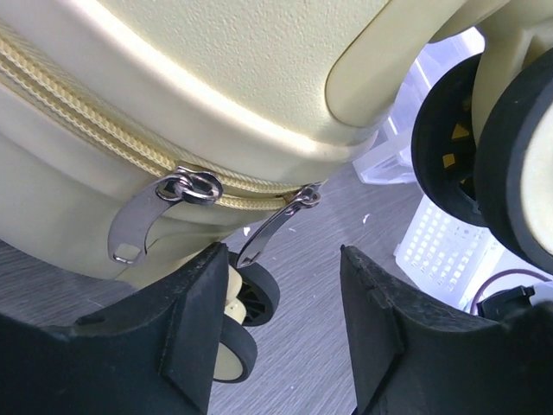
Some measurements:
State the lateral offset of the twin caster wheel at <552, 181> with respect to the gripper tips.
Right 5.4 centimeters
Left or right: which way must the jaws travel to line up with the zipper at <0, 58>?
Left
